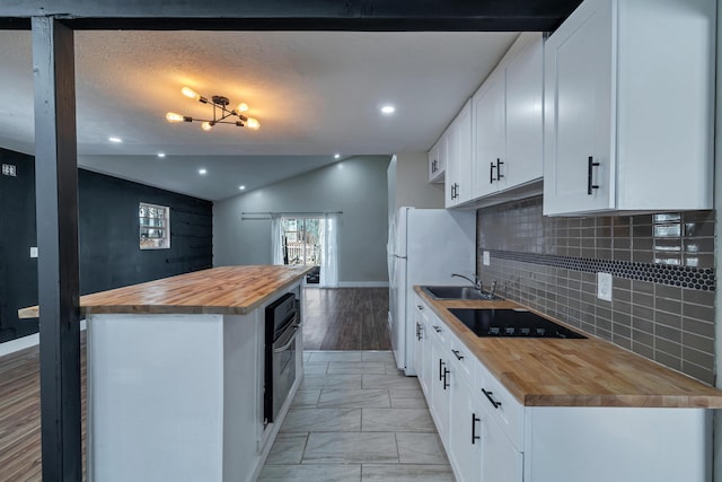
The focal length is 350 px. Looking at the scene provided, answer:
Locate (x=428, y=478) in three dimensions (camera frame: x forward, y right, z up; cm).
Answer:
(193, 37, -131)

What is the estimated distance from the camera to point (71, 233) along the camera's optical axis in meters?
1.33

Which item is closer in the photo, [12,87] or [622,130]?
[622,130]

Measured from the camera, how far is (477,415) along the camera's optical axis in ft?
4.62

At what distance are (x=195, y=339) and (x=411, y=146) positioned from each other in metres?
2.83

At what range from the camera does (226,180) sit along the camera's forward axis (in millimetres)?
7691

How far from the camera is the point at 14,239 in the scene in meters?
3.92

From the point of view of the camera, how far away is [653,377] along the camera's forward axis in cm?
112

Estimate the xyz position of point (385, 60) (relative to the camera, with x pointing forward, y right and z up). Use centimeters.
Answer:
(187, 13, 96)

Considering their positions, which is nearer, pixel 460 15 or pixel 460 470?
pixel 460 15

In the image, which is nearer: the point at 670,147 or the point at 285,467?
the point at 670,147

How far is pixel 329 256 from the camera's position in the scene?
30.2 ft

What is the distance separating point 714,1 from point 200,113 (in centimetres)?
287

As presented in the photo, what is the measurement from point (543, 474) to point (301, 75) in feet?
7.05

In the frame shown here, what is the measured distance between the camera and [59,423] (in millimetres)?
1279

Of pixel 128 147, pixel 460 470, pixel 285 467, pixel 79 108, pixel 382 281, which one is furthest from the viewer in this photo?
pixel 382 281

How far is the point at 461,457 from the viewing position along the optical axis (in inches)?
64.8

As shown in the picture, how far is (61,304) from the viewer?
1286 millimetres

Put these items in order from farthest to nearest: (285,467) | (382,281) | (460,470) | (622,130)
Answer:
(382,281) > (285,467) > (460,470) > (622,130)

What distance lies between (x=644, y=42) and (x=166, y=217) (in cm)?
808

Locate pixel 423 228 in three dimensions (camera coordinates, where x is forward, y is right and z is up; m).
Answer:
(3.19, 0.57, 0.11)

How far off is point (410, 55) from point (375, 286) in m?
7.66

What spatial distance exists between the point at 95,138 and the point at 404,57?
318 cm
